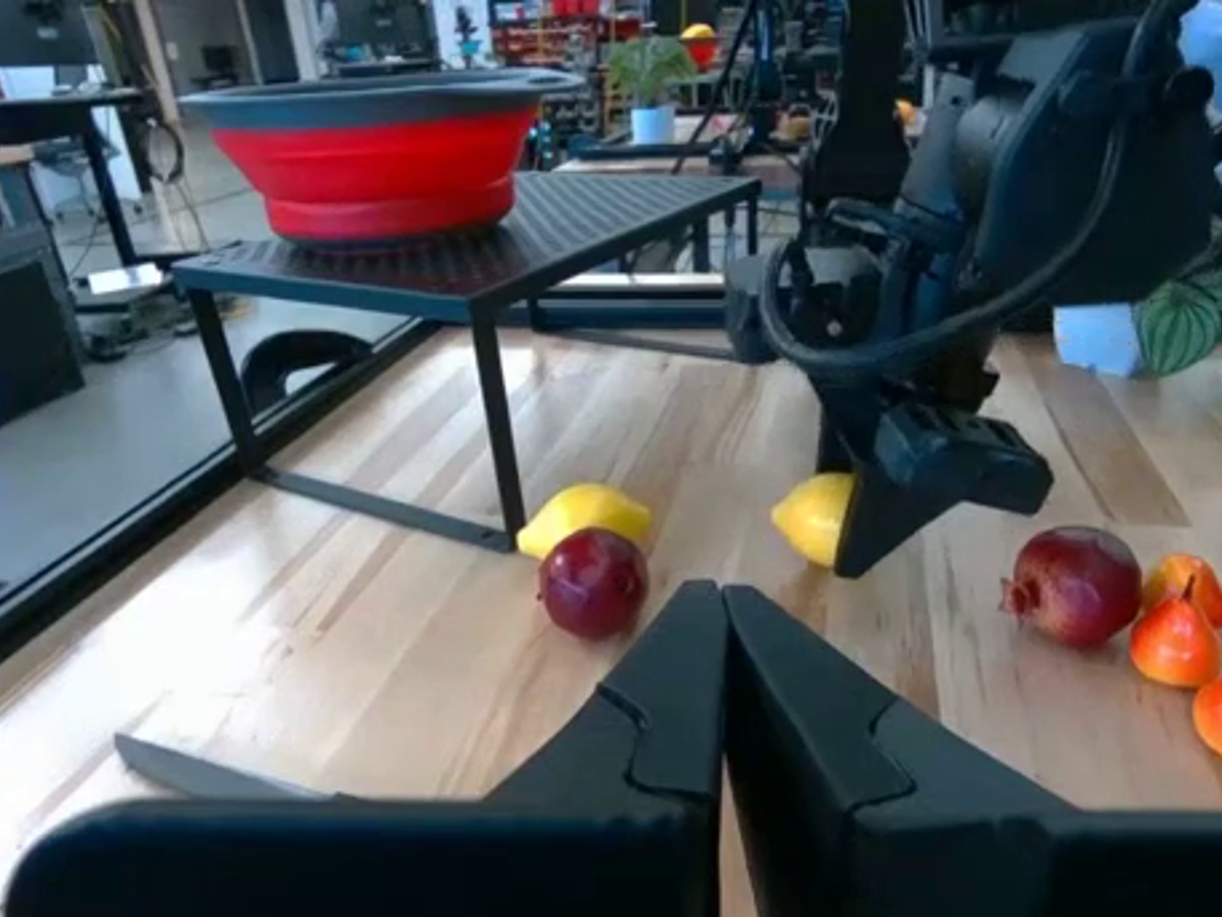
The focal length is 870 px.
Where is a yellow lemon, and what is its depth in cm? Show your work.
Location: (811, 509)
Edge pixels: (799, 551), (818, 473)
Apparent span = √((818 - 799)² + (551 - 473)²) = 80 px
Physical span ≈ 3.8 cm
Distance = focal length × physical span / apparent span = 870 × 3.8 / 80 = 41.3 cm
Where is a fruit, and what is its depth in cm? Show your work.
Location: (1073, 586)
Edge pixels: (1049, 636), (1105, 532)
Apparent span = √((1105 - 1049)² + (636 - 532)²) = 118 px
Physical span ≈ 4.8 cm
Distance = focal length × physical span / apparent span = 870 × 4.8 / 118 = 35.4 cm
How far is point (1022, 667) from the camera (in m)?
0.349
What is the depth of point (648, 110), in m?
2.349
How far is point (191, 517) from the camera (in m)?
0.512
